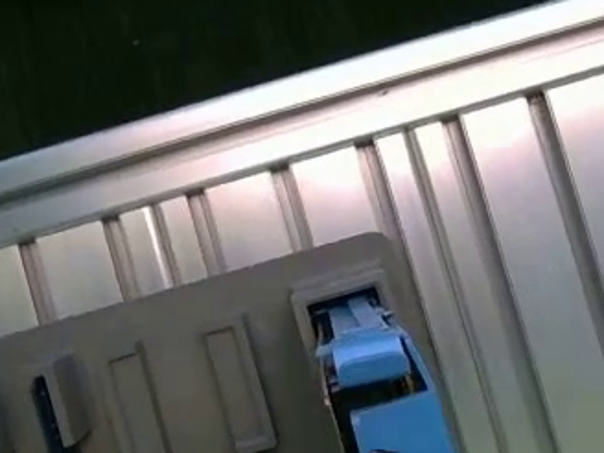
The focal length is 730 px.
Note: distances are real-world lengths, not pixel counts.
The estimated distance from the spot at (x=361, y=361) to the spot at (x=516, y=34) is 21 cm.
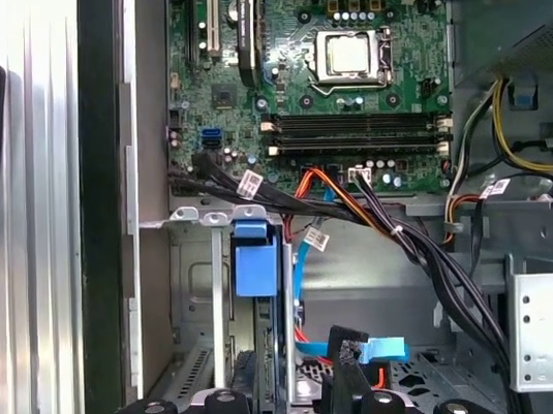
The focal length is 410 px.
The estimated distance from the spot at (x=338, y=27) to the spot at (x=29, y=239) is 34 cm.
